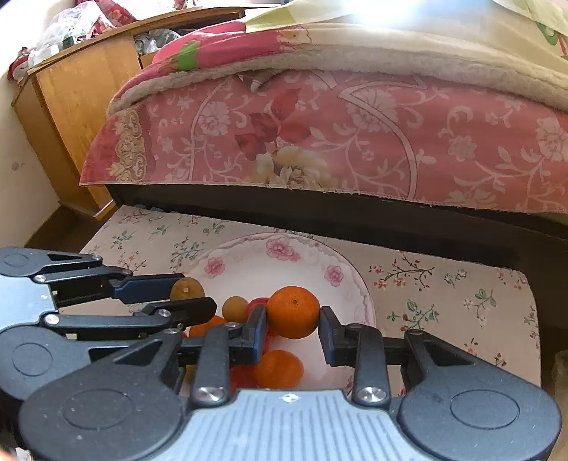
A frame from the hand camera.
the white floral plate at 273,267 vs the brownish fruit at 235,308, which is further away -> The white floral plate is more distant.
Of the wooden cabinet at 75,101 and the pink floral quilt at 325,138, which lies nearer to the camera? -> The pink floral quilt, it seems.
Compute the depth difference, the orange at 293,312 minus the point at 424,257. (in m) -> About -0.104 metres.
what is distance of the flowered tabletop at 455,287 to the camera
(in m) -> Approximately 0.207 metres.
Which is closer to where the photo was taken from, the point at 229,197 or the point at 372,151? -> The point at 372,151 is closest.
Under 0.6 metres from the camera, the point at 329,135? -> Yes
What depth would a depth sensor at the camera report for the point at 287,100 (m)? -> I'd estimate 0.234 metres.
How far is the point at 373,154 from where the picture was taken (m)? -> Looks like 0.219 metres.
